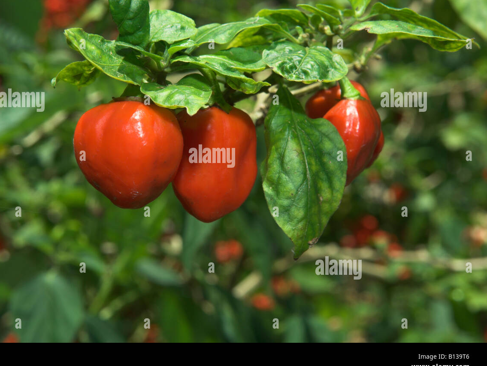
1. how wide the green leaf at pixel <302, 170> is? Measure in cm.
3.2 centimetres
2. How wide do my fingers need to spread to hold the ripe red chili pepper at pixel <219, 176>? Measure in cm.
2.9 centimetres
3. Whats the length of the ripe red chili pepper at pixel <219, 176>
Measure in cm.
4.4 centimetres
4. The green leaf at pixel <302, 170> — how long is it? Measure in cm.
6.1 centimetres
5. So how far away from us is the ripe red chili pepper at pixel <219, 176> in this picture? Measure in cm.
26.4 centimetres
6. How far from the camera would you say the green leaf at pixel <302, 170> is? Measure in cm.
25.4 centimetres
